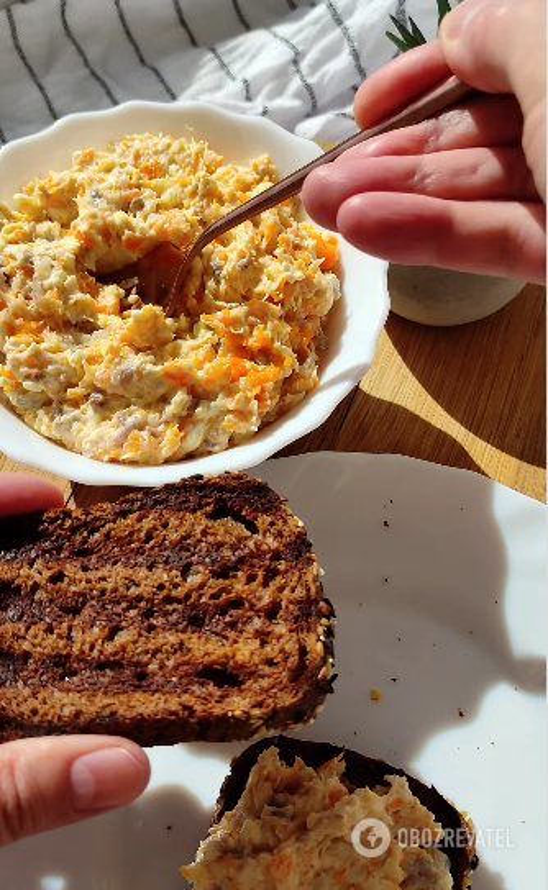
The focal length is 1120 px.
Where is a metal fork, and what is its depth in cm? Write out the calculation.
Location: (176, 267)
Endpoints: (110, 277), (458, 81)
Size in pixels = √((458 − 110)² + (277 − 81)²) = 399 px
Real size ≈ 14.2 cm
Depth = focal length × real size ÷ size in pixels = 1120 × 14.2 ÷ 399 = 39.9 cm
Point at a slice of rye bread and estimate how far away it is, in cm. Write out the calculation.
Location: (356, 779)
Endpoints: (245, 753), (471, 831)
Size in pixels = √((471 − 245)² + (831 − 753)²) = 239 px
Real size ≈ 7.6 cm
Depth = focal length × real size ÷ size in pixels = 1120 × 7.6 ÷ 239 = 35.6 cm
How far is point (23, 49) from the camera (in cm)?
53.1
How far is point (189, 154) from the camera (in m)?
0.420
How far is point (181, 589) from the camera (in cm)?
34.4
